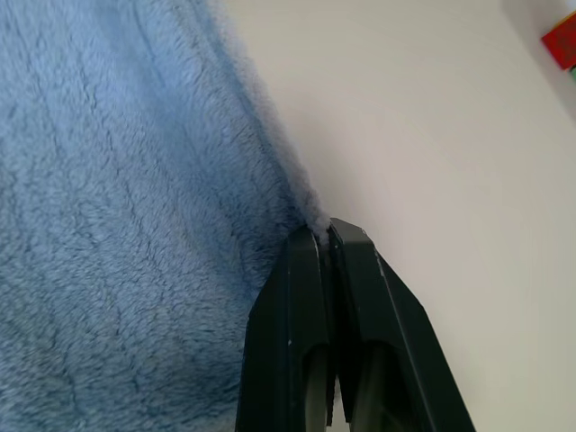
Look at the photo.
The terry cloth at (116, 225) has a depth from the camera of 88 millimeters.
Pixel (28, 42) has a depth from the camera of 93 millimeters.
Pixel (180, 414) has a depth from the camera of 78 millimeters.
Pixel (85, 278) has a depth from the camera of 82 millimeters.
